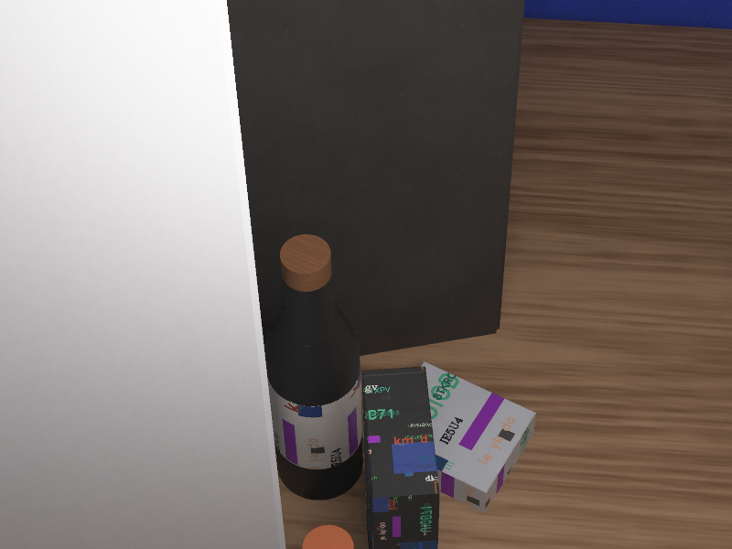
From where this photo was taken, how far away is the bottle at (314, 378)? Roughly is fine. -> 1046 millimeters.
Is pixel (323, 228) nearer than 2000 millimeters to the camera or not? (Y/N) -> Y.
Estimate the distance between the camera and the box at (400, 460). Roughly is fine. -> 961 millimeters.
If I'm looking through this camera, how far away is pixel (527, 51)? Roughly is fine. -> 1425 millimeters.
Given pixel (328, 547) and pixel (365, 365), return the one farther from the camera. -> Pixel (365, 365).
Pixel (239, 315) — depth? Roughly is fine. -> 710 millimeters.
